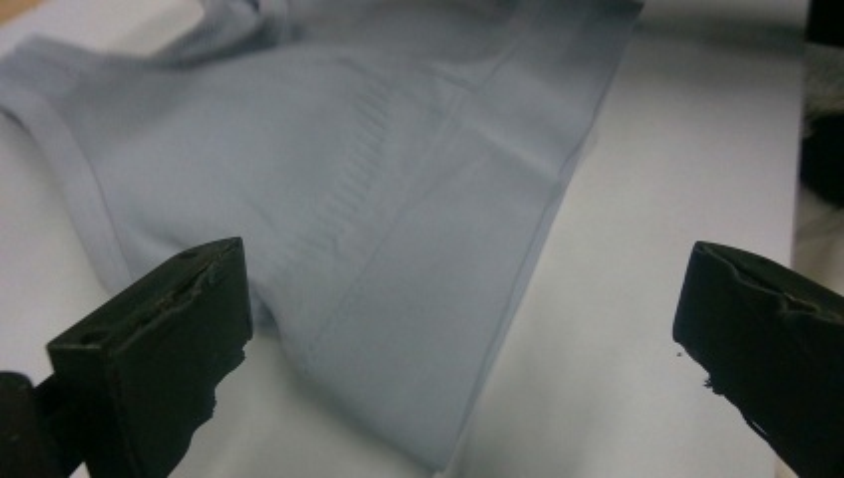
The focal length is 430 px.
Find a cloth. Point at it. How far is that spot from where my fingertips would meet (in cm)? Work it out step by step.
Where the fingertips would meet: pixel (458, 268), depth ≈ 11.4 cm
Cloth: pixel (349, 200), depth ≈ 18.2 cm
Forward = object depth − fingertip depth = 18.2 − 11.4 = 6.8 cm
Right of the fingertips ≈ -4.0 cm
Down from the fingertips ≈ -2.4 cm
Distance = √(forward² + right² + down²) = √(6.8² + (-4.0)² + (-2.4)²) = 8.2 cm
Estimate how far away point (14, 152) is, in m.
0.239
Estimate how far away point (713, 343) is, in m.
0.079
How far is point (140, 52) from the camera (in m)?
0.288
